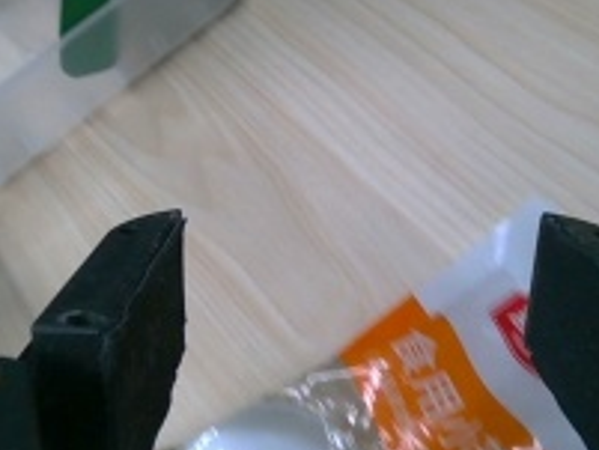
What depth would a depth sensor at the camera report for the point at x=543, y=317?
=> About 9.7 cm from the camera.
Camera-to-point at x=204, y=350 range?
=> I'd say 24.6 cm.
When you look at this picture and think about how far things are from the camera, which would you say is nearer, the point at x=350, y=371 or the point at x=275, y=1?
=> the point at x=350, y=371
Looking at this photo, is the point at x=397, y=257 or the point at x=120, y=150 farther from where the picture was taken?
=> The farther one is the point at x=120, y=150.
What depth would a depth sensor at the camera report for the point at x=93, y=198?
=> About 29.3 cm from the camera.
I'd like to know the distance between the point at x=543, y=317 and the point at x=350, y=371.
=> Approximately 11.3 cm.
